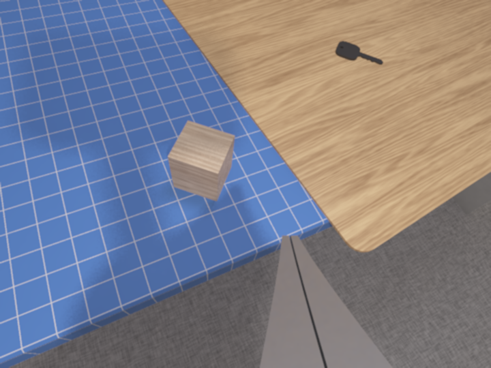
Query: Checking: how far is the block from my camera right now (millimetres)?
Result: The camera is 241 millimeters from the block.
Query: Is the block left or right of the gripper, and by how much (millimetres)?
Result: 47 millimeters to the left.
Query: Guess how far the key is from the lens. In millimetres, please.
Result: Depth: 384 millimeters.
Query: Looking at the image, how far left or right of the fingertips is the key (millimetres)?
Result: Looks like 116 millimeters to the right.
